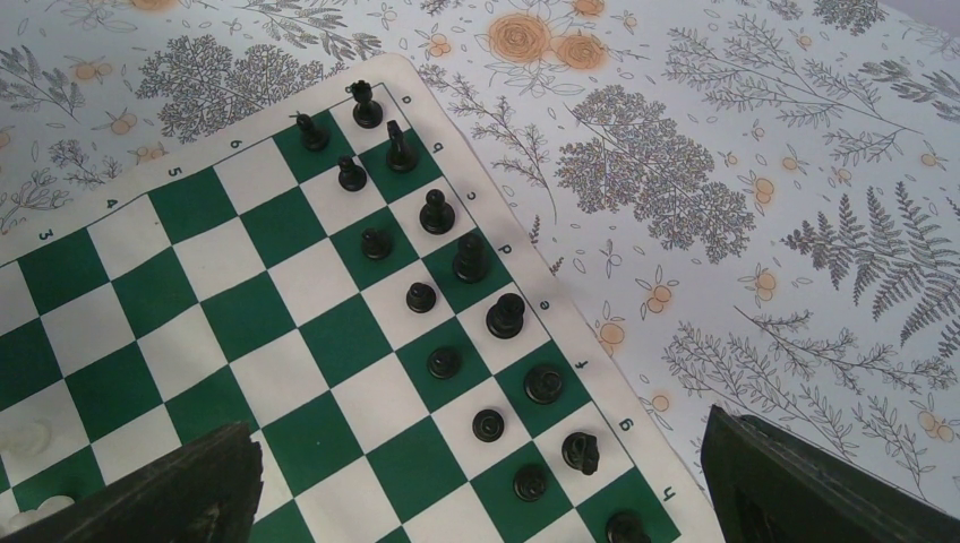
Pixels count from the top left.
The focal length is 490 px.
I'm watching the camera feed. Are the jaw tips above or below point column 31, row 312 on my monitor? below
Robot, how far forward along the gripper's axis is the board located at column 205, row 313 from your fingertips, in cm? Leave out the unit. 14.5
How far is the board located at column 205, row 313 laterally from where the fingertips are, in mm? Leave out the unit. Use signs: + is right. -151
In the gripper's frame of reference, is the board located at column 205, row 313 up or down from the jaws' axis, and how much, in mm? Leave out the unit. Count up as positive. -55
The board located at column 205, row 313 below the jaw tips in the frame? no
